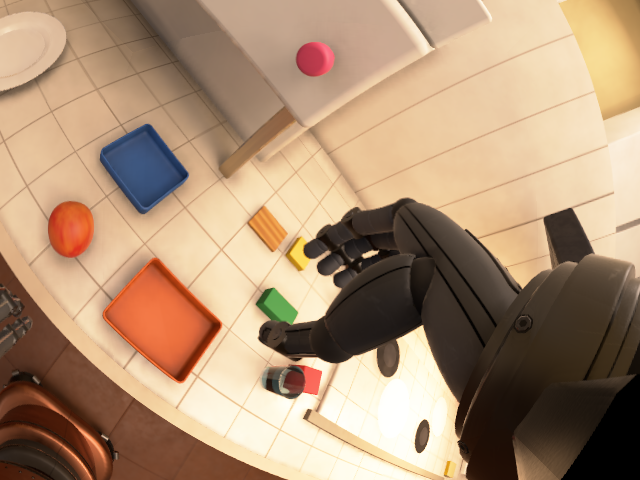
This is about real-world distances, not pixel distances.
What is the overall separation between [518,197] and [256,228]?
690 mm

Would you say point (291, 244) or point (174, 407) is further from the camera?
point (291, 244)

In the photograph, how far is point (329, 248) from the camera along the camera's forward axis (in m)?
0.166

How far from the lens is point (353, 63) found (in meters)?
0.188

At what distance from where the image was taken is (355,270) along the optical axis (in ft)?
0.571

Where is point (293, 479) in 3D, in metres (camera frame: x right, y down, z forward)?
(-0.053, 0.480, 0.408)

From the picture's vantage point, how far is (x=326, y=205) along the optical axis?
0.731 m

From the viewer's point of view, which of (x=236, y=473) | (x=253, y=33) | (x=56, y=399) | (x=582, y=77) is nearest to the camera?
(x=253, y=33)

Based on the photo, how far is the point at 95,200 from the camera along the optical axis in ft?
1.059

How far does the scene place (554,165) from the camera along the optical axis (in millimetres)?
524

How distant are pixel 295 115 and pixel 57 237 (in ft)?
1.049

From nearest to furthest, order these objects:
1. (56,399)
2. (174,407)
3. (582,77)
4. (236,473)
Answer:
(174,407), (582,77), (56,399), (236,473)

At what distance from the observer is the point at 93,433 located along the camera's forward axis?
570 mm

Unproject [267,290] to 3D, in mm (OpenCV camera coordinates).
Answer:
(-98, 94, 505)

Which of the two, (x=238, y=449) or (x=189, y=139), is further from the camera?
(x=189, y=139)

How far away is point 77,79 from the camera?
30.7 cm

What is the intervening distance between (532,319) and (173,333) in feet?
1.431

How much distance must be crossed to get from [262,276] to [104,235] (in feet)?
0.977

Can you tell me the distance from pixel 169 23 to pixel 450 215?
0.906 m

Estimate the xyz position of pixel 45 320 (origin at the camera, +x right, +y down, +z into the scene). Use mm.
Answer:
(-1143, 335, 713)

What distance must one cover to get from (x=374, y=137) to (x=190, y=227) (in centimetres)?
52.6

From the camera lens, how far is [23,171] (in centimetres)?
23.2
